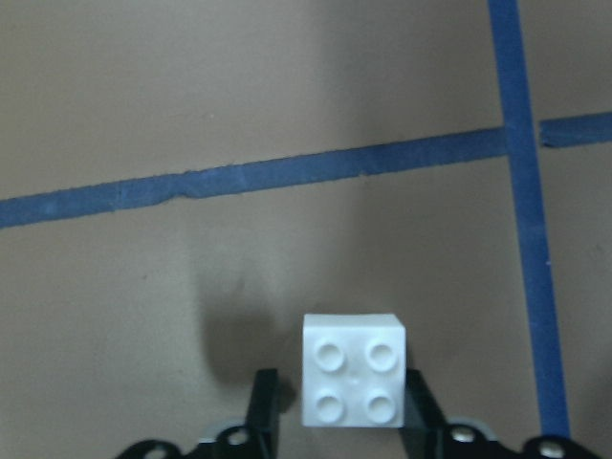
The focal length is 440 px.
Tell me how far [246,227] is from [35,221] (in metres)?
0.080

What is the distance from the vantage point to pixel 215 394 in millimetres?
170

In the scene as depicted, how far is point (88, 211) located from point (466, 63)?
150 mm

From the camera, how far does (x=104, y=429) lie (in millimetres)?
170

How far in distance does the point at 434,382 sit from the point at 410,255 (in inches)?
1.93

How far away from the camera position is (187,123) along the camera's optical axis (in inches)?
6.43

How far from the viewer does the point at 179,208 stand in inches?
6.58

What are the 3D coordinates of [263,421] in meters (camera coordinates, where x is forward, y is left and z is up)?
(0.121, 0.013, -0.053)

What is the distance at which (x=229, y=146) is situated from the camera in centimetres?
16.3

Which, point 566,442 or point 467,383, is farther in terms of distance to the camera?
point 467,383

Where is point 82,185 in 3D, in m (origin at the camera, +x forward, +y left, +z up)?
(0.166, 0.085, 0.016)

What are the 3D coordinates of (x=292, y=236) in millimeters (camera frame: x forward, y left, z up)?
(166, 7, -3)

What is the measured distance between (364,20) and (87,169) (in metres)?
0.116

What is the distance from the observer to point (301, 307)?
0.550ft

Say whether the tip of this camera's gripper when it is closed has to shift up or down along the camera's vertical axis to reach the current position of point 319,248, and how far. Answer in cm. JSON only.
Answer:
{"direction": "up", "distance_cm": 5.1}

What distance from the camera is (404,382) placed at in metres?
0.142

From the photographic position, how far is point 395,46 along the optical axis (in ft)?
0.524

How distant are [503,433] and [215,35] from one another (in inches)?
7.20

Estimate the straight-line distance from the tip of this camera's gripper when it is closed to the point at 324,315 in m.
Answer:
0.027

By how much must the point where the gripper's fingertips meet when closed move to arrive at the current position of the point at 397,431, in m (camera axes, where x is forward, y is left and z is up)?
(0.008, -0.021, -0.019)

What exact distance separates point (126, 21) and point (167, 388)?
0.453 ft

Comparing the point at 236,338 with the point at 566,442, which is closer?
the point at 566,442

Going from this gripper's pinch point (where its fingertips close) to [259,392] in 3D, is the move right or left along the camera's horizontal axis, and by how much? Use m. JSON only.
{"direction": "left", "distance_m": 0.027}

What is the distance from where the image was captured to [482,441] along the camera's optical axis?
0.109 metres

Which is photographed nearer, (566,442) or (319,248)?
(566,442)
